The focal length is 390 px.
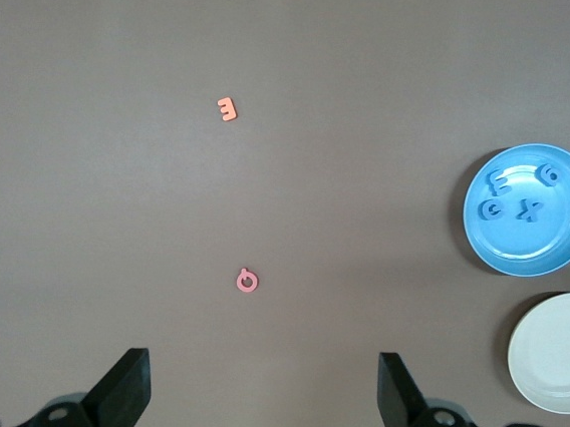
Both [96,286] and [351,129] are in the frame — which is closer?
[351,129]

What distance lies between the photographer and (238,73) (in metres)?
0.590

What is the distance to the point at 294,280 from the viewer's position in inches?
24.30

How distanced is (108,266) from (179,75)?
321mm

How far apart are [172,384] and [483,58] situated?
27.94 inches

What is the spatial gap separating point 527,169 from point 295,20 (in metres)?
0.414

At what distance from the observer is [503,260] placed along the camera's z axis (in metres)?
0.589

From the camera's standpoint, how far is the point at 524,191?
1.921ft

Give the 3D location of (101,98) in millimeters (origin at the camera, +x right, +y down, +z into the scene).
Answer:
(-281, -176, 602)

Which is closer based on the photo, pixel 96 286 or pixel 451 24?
pixel 451 24

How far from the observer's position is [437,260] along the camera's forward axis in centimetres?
60.6

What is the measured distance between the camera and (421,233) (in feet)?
1.976

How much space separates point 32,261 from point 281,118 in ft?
1.522

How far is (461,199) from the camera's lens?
595mm

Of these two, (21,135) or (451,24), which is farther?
(21,135)

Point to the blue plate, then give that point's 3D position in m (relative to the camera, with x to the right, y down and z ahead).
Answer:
(532, 210), at (0.378, -0.004, 0.586)

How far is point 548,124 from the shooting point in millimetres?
580

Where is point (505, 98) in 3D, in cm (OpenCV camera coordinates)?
(33.0, -17.2, 57.9)
